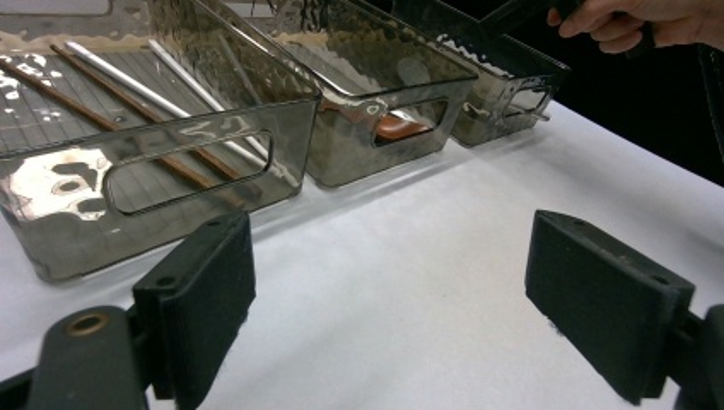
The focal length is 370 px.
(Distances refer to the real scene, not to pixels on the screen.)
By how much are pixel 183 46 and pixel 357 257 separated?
0.838 ft

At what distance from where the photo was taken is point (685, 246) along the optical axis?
0.339 metres

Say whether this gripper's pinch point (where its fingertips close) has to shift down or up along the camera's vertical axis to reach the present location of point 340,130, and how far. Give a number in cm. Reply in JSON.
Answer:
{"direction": "up", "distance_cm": 5.5}

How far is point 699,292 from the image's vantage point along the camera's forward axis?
11.44 inches

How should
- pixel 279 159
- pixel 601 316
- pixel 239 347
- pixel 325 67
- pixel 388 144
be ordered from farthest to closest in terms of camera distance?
pixel 325 67 → pixel 388 144 → pixel 279 159 → pixel 239 347 → pixel 601 316

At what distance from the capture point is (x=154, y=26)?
358 mm

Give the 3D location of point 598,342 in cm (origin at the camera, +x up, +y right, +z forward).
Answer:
(-2.8, 4.9, 7.6)

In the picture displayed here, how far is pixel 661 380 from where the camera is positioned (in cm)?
6.7

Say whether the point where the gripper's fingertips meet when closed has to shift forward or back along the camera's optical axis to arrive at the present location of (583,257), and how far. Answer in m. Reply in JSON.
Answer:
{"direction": "back", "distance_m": 0.034}

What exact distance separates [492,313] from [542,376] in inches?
1.63

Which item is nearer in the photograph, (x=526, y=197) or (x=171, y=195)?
(x=171, y=195)

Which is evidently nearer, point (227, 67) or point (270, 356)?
point (270, 356)

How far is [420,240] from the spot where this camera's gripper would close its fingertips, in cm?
14.9

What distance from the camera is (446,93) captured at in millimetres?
293

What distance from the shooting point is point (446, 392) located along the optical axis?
18.1 centimetres

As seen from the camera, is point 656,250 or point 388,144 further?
point 656,250

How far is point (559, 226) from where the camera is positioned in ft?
0.287

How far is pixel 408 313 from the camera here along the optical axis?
21.0 centimetres

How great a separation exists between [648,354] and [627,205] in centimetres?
37.5

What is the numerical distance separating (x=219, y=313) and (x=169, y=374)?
15 mm

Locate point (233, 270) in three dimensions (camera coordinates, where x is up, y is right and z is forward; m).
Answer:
(-0.015, -0.029, 0.085)

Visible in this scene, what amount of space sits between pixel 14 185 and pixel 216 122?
0.253 feet

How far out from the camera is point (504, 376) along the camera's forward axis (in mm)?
195

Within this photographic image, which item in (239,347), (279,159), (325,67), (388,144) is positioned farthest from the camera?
(325,67)

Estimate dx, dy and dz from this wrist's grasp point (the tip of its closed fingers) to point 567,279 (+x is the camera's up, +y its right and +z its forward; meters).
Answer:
(-0.009, 0.038, -0.029)

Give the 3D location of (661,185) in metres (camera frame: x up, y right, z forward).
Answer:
(0.023, 0.351, 0.429)

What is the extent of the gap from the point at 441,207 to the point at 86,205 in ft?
0.741
